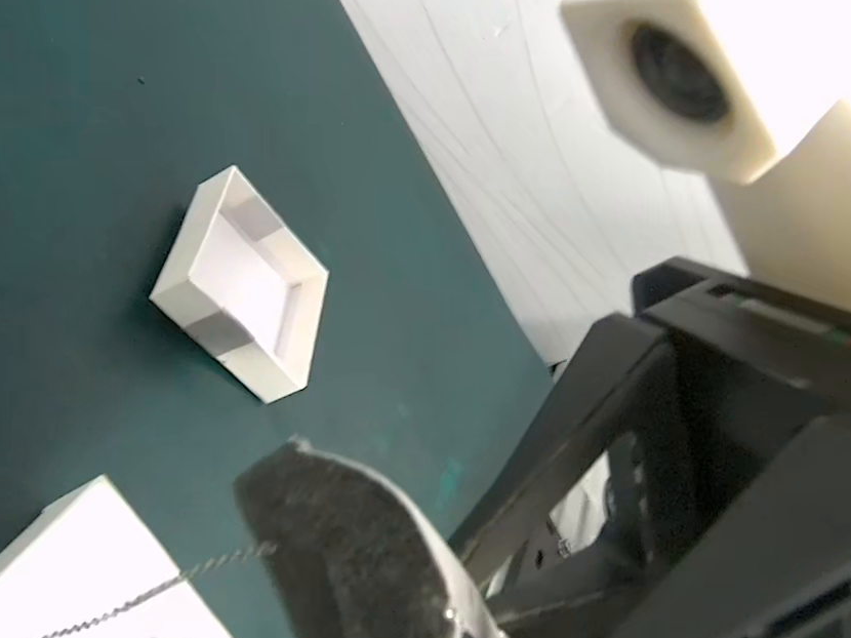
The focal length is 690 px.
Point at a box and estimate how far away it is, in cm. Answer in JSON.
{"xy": [245, 246], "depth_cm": 35.1}
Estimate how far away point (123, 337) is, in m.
0.277
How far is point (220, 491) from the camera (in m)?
0.286
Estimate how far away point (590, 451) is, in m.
0.154
